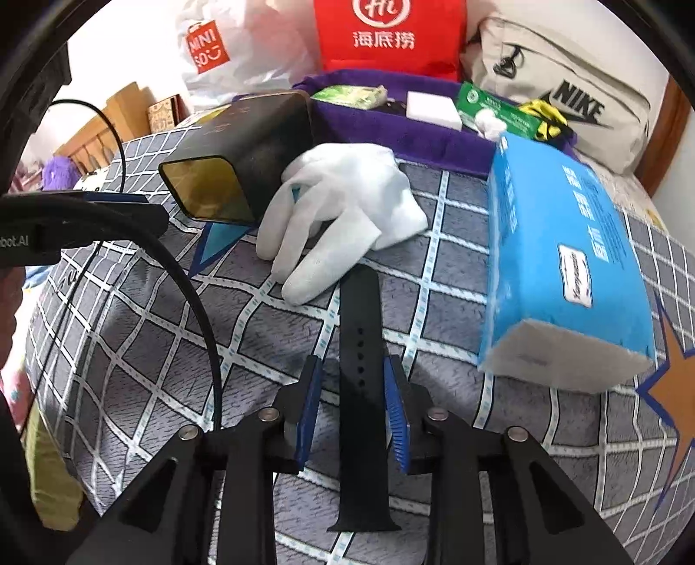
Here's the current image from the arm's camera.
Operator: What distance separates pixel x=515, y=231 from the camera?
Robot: 10.0 centimetres
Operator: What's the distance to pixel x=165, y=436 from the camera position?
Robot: 10.5 centimetres
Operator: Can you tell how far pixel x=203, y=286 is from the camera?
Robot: 15.1 centimetres
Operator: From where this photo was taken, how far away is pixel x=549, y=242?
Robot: 8.7 centimetres
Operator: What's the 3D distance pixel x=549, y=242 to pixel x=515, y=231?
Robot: 1.7 centimetres
